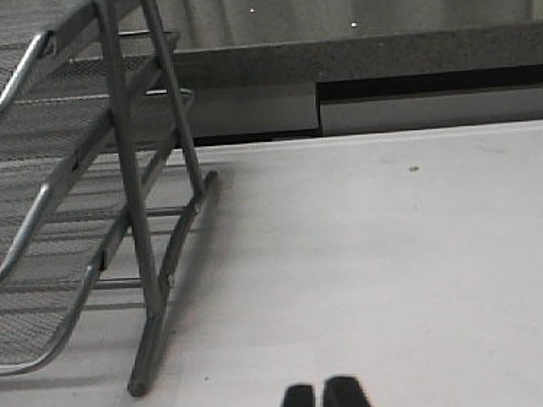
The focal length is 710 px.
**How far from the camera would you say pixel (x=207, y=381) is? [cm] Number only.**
39.7

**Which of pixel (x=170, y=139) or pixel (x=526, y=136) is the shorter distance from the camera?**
pixel (x=170, y=139)

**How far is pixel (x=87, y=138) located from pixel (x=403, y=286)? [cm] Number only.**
21.4

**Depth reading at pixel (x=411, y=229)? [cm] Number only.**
51.8

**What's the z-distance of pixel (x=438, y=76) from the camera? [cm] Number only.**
68.0

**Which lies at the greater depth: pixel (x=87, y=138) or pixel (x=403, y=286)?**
pixel (x=403, y=286)

